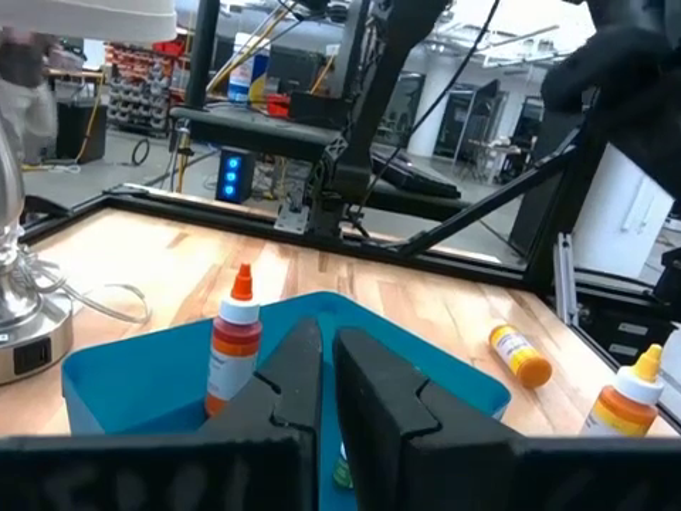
In this photo, the way the teal tray at (114,374) must go, left or right, to reach the orange-topped bottle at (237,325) is right.
Gripper direction (vertical, image) to get away from the teal tray at (114,374): up.
